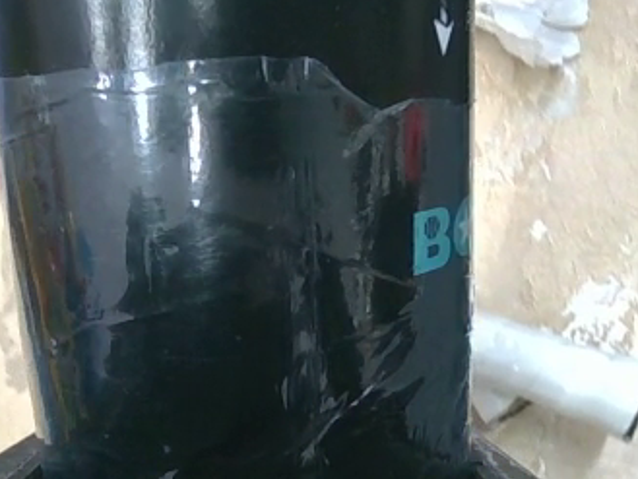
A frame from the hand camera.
distance from camera to point (x=431, y=454) in centimeters?
=> 9.8
What distance is there between point (x=319, y=260) and point (x=390, y=255) in centimeters?
=> 0.9
Quick one: depth of point (x=165, y=394) in centimeters?
=> 8.4
How far does the camera sit from point (x=282, y=113) in centimeters?
=> 7.9
Camera-to-point (x=311, y=31) range in centimeters?
=> 7.9
How far into the scene is point (x=313, y=24), counting from the camera in centimeters?
=> 7.9
Please estimate how far point (x=311, y=31) lies from point (x=282, y=113). [centimeters]
=> 0.9
